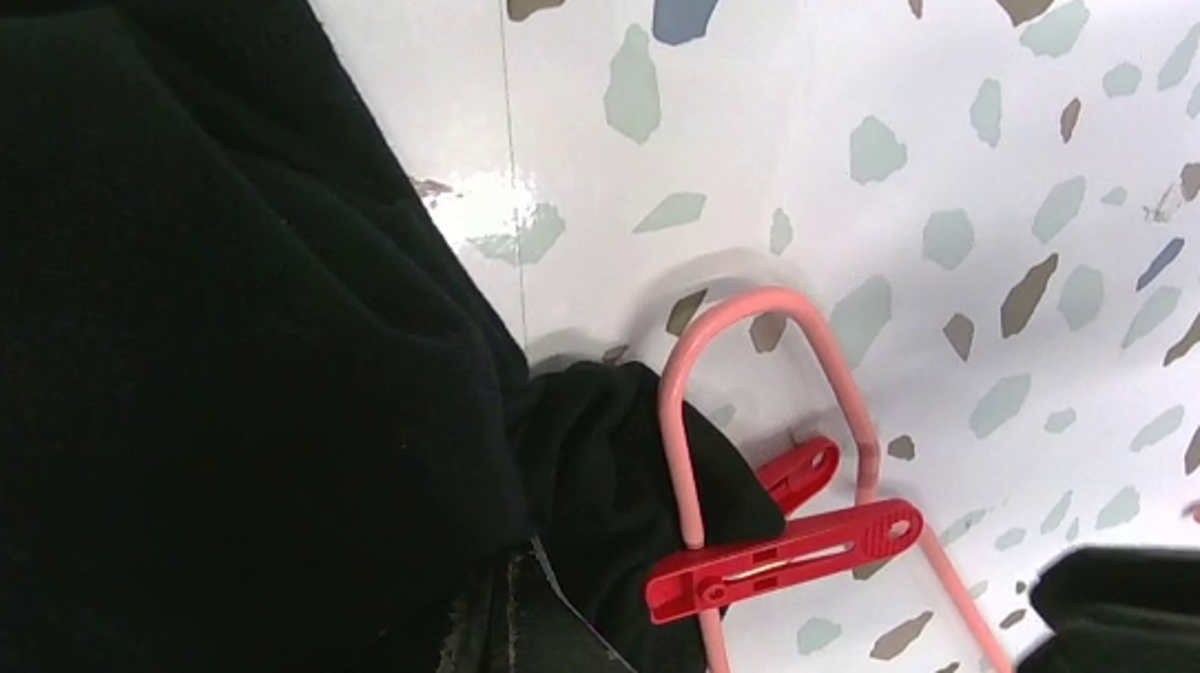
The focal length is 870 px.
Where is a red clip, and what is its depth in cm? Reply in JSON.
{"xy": [820, 545], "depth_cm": 16.2}
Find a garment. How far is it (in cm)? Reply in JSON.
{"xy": [191, 428], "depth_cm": 12.0}
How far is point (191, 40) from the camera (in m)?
0.10
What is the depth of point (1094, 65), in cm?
17.3
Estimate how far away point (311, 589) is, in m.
0.13
